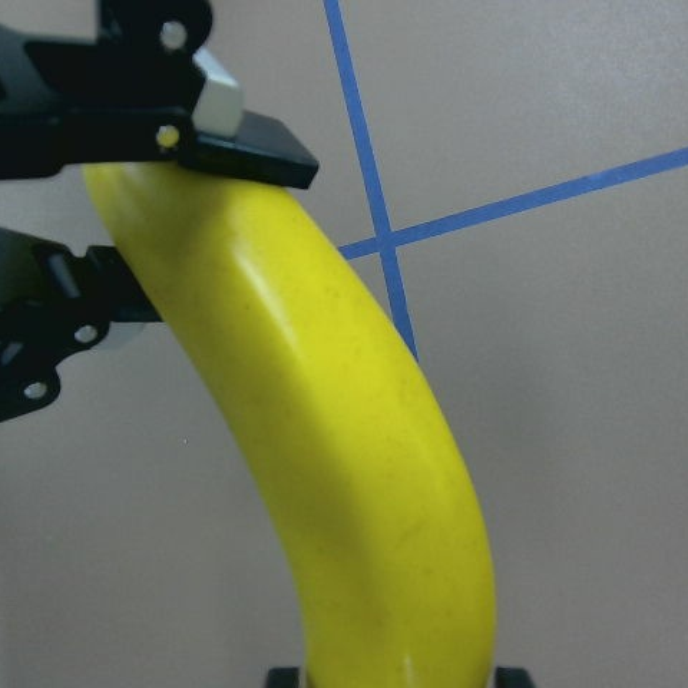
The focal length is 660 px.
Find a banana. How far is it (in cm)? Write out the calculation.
Pixel: (327, 402)
Edge pixels: (239, 447), (418, 368)
Size in the image = √((418 - 239)² + (447 - 368)²) = 196 px
Real size ≈ 4.1 cm
Depth = focal length × real size / size in the image = 660 × 4.1 / 196 = 13.8 cm
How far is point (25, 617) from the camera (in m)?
0.439
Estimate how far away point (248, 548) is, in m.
0.403
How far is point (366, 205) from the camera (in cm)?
42.2
